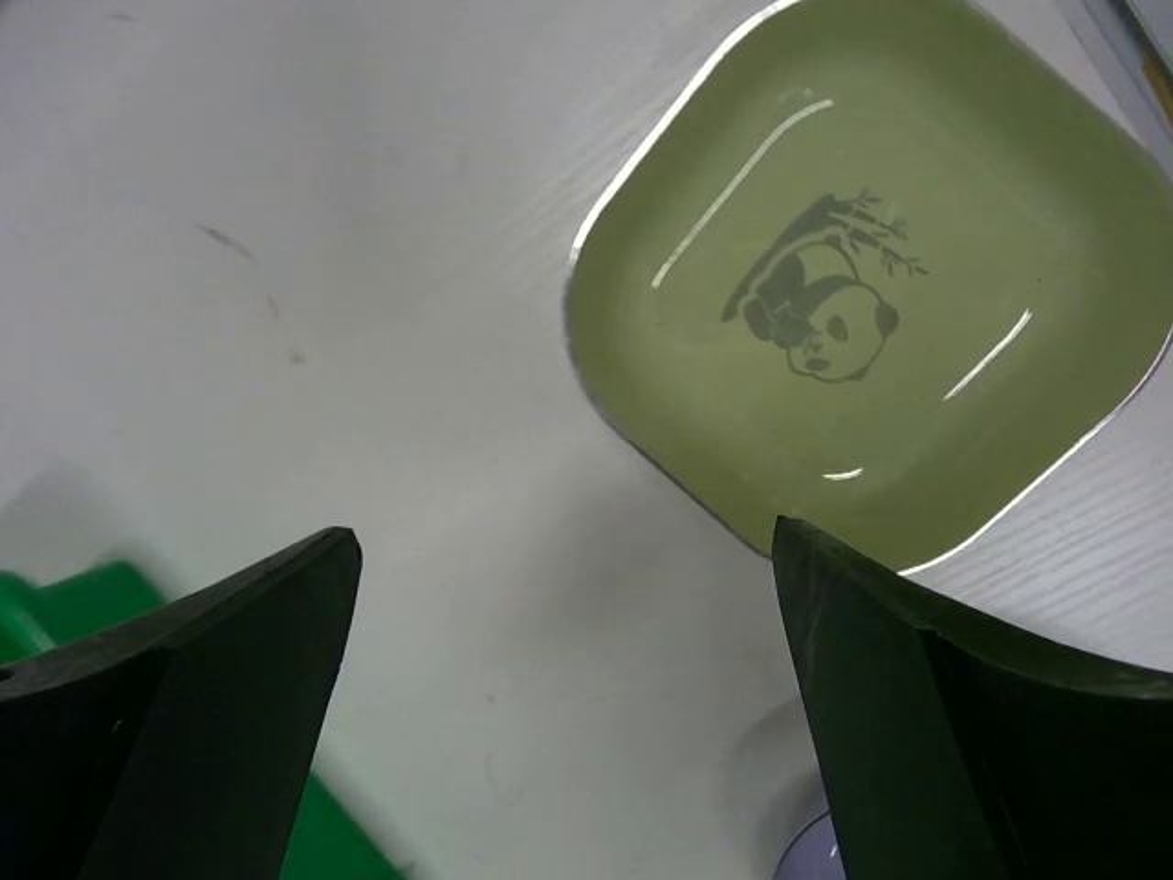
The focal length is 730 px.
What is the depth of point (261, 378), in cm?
27.5
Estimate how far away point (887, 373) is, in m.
0.230
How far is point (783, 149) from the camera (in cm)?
22.2
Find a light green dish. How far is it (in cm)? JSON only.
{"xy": [873, 275], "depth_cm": 22.6}
